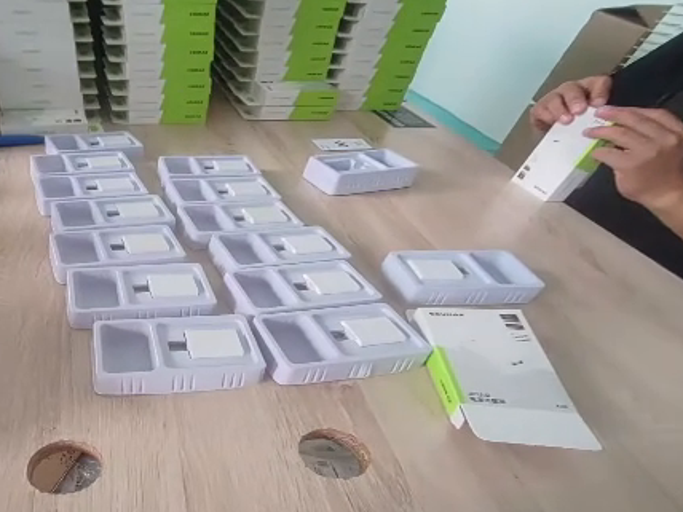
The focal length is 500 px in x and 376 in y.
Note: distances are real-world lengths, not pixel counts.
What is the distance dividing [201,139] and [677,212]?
68.4 centimetres

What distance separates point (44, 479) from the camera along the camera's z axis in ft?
0.873

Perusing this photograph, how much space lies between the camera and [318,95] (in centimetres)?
108.3

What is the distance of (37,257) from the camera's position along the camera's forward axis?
1.665 feet

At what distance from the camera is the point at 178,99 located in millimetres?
943

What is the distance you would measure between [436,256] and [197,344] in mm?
325

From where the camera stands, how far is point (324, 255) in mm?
595

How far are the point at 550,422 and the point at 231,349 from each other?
0.812ft

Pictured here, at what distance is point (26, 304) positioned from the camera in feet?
1.398

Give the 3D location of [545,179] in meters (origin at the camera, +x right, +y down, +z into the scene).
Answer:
(0.273, -0.129, 0.917)

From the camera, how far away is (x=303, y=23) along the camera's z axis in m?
1.067

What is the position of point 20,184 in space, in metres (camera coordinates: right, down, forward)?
(-0.443, -0.147, 0.657)

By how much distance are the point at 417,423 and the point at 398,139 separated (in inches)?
32.83

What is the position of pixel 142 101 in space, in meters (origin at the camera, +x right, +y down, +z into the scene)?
(-0.346, -0.359, 0.918)

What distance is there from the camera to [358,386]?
43.5 cm

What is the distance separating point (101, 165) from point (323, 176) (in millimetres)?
320

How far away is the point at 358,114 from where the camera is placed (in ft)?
3.972
